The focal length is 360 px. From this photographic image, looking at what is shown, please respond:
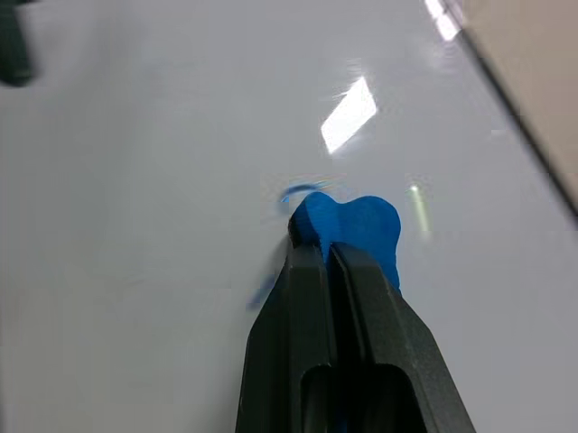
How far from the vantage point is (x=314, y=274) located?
73 mm

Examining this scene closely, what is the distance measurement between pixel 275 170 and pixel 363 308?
6.9cm

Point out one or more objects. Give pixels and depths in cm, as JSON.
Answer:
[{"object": "eraser", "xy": [358, 225], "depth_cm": 10.8}]

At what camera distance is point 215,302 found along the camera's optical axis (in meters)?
0.107

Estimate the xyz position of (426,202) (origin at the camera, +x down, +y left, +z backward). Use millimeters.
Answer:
(-5, -50, -126)

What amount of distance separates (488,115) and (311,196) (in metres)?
0.083

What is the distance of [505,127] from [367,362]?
120 mm

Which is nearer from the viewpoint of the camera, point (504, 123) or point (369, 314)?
point (369, 314)

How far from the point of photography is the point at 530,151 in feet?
0.441

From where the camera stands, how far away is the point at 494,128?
0.442 ft

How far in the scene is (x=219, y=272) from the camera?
11.0 centimetres

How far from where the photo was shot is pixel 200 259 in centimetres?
11.1

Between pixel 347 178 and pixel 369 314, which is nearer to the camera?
pixel 369 314

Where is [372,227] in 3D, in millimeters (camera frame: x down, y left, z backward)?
(4, -27, -109)

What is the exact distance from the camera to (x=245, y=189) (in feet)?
0.394

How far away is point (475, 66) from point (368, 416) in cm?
14.1

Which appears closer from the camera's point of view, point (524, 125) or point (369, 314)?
point (369, 314)

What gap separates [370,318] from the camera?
6.4 cm
